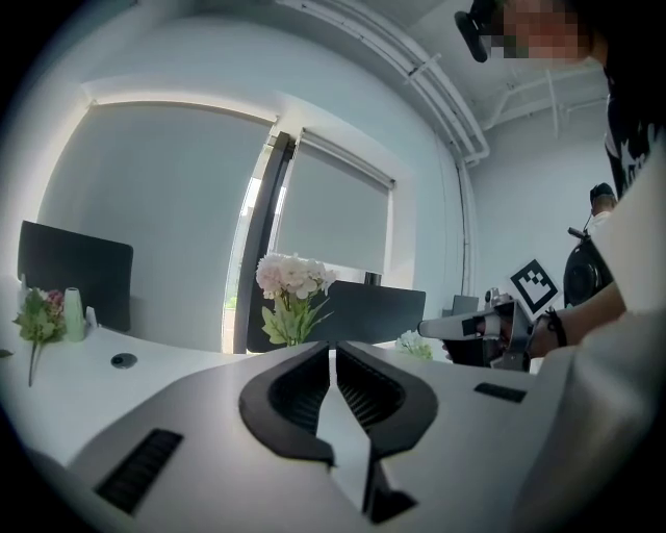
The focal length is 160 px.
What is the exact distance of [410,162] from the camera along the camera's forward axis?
0.861 meters

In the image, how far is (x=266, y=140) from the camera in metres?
0.568

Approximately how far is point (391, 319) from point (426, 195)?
887 mm

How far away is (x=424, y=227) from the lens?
896 millimetres

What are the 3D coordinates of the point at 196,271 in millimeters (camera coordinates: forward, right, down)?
(455, -477, 17)

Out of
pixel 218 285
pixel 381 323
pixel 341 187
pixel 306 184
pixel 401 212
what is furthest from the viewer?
pixel 401 212

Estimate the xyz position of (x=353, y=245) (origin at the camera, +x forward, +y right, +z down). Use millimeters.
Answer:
(848, 120, -116)

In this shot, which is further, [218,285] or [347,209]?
[347,209]

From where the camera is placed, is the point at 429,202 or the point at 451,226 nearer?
the point at 429,202

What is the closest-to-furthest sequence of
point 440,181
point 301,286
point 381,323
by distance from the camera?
point 301,286 < point 381,323 < point 440,181

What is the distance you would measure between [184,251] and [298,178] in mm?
577

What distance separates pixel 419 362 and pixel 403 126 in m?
1.417

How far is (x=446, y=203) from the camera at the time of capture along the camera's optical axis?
1.148 metres

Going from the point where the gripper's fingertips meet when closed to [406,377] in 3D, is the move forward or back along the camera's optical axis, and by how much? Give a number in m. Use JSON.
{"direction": "back", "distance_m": 0.051}

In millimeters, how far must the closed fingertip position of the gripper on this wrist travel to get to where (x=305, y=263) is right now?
147

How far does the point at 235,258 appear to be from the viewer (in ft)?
1.985

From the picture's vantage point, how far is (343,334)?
503 millimetres

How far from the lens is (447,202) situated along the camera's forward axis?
45.85 inches

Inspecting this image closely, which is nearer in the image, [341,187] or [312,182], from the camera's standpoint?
[312,182]

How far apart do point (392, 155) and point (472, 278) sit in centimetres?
139.3

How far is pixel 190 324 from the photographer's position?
43.6 centimetres

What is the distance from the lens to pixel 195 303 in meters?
0.449

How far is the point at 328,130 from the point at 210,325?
1.033 metres

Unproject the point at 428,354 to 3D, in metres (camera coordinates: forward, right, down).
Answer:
(0.388, 0.288, 0.263)

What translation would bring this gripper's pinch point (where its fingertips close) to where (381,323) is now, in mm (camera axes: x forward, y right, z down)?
(473, 189, 171)

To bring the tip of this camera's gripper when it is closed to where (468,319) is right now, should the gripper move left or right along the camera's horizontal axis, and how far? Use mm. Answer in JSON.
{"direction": "right", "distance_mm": 149}

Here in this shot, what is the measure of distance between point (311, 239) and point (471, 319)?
0.668 meters
